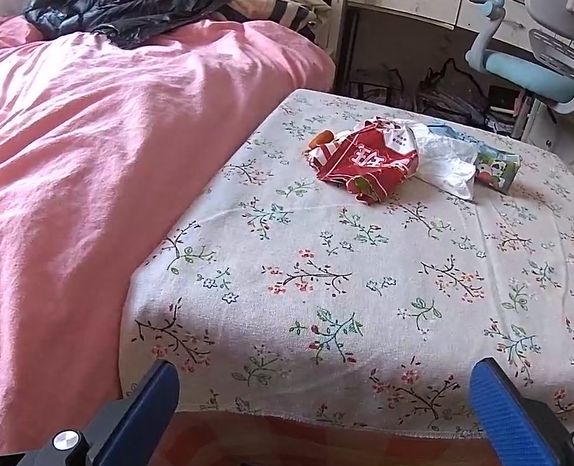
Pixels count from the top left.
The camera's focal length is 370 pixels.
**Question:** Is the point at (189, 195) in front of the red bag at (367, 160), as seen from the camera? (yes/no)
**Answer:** yes

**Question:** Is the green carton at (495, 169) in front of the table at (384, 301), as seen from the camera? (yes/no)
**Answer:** no

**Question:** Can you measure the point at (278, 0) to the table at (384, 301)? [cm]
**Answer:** 89.0

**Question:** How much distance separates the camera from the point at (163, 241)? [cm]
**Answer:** 27.2

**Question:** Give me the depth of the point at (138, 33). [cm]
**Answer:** 62.9

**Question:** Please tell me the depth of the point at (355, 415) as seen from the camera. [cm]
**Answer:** 22.3

